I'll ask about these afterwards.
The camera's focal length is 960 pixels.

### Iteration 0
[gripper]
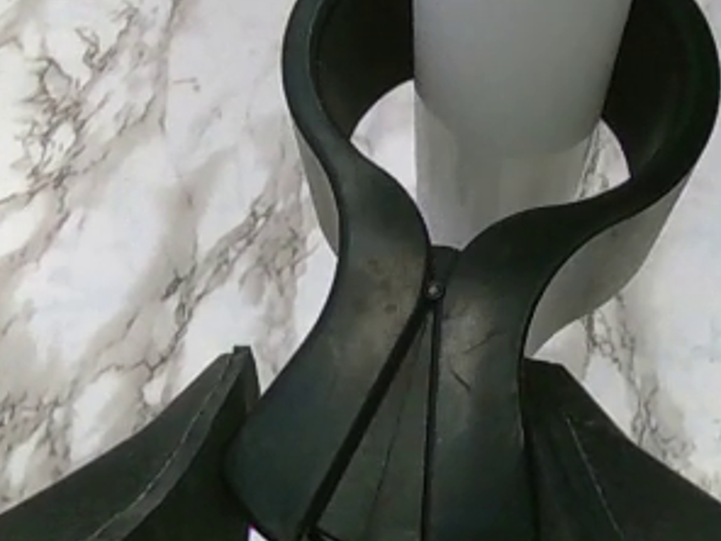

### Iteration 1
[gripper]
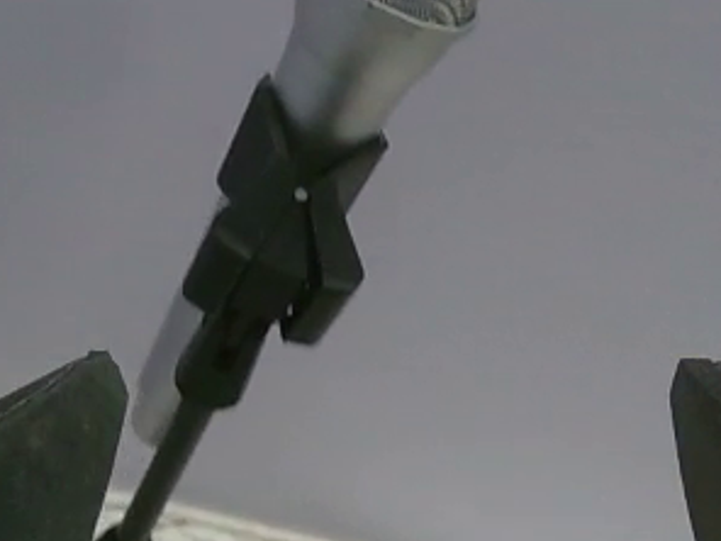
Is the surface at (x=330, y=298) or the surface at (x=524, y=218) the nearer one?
The surface at (x=330, y=298)
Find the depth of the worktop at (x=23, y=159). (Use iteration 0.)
516 millimeters
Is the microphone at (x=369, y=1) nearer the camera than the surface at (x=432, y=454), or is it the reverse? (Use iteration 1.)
The microphone at (x=369, y=1)
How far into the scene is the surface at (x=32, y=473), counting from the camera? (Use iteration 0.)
435 millimeters
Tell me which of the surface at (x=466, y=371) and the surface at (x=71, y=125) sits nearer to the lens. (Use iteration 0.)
The surface at (x=466, y=371)
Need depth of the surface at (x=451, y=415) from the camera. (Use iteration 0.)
114 millimeters
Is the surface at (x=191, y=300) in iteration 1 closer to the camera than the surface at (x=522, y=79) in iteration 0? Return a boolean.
False
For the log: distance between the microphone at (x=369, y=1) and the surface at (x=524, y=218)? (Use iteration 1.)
206 millimeters
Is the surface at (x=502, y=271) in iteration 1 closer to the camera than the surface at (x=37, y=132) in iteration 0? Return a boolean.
True
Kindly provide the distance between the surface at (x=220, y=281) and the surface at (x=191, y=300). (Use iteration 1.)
13 millimeters
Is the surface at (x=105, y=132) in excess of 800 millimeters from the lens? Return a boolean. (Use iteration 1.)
False
